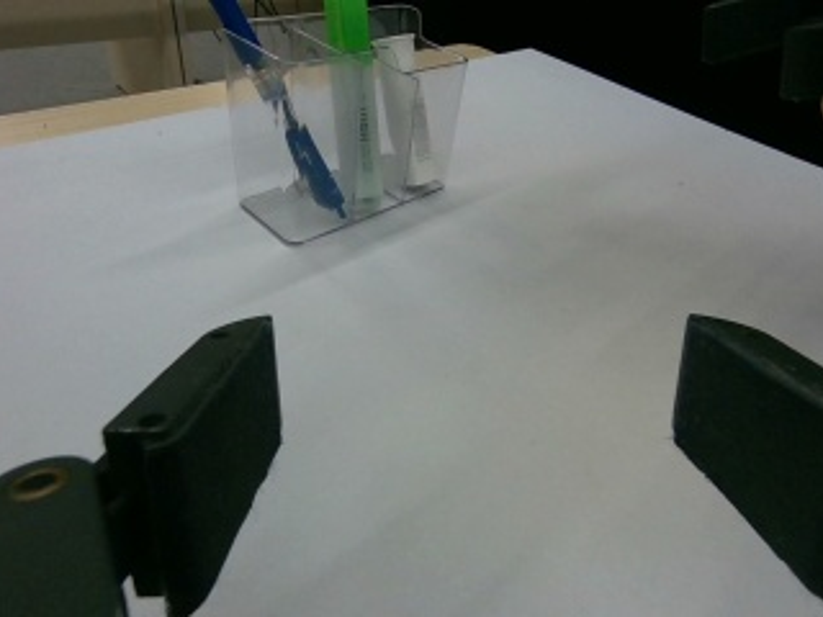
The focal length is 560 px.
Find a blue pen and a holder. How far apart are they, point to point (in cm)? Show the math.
Blue pen: at (307, 160), depth ≈ 28.4 cm
Holder: at (340, 116), depth ≈ 28.3 cm
Difference across the image ≈ 2.8 cm
Depth difference = 28.4 - 28.3 = 0.1 cm
Straight-line distance = √(difference across the image² + depth difference²) = √(2.8² + 0.1²) = 2.8 cm
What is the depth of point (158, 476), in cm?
6.3
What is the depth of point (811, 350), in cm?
30.7
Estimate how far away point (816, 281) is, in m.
0.362
